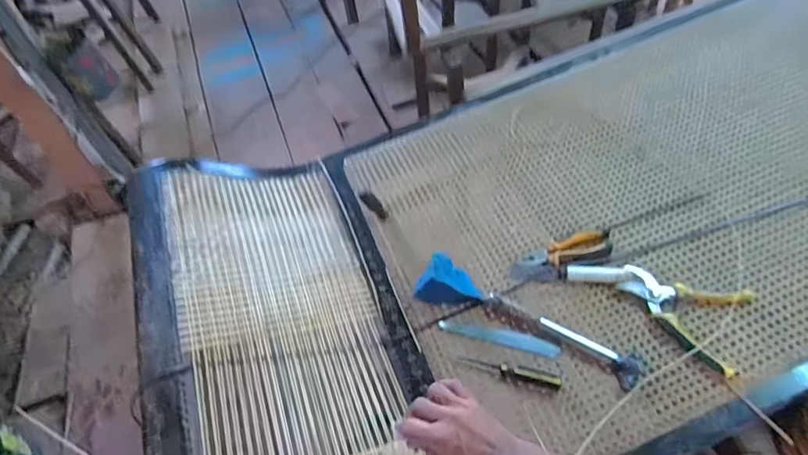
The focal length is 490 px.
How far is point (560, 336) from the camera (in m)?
0.728
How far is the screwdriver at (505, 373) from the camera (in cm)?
72.3
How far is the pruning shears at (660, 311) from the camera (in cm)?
74.0
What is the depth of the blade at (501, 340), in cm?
76.1
